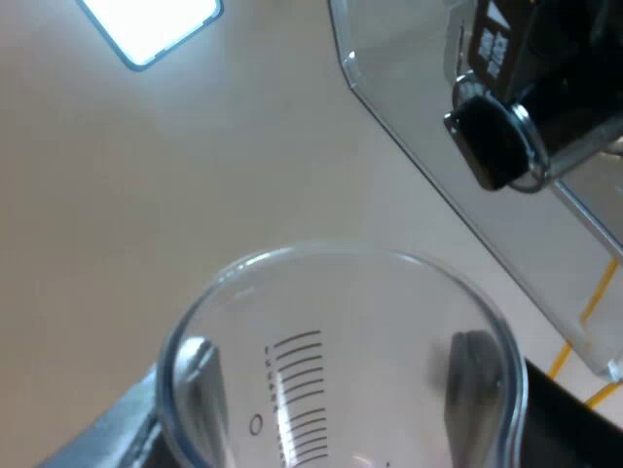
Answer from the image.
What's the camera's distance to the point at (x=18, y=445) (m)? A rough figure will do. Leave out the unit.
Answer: 0.68
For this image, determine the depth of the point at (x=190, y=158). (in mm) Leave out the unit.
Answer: 765
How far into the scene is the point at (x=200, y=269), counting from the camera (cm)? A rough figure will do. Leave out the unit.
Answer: 75
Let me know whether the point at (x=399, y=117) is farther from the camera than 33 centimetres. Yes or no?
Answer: yes
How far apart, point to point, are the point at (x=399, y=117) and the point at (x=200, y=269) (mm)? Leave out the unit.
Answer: 341
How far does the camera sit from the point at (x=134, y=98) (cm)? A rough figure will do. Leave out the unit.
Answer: 76
